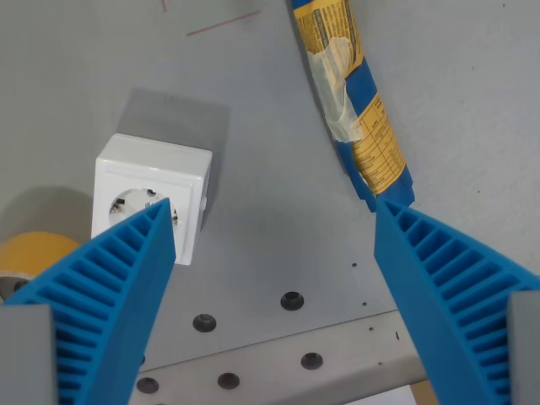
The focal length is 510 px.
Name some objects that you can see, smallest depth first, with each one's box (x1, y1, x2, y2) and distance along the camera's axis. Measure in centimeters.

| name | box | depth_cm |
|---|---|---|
| white power socket | [92, 133, 212, 265] | 29.2 |
| blue and yellow package | [292, 0, 414, 212] | 30.2 |

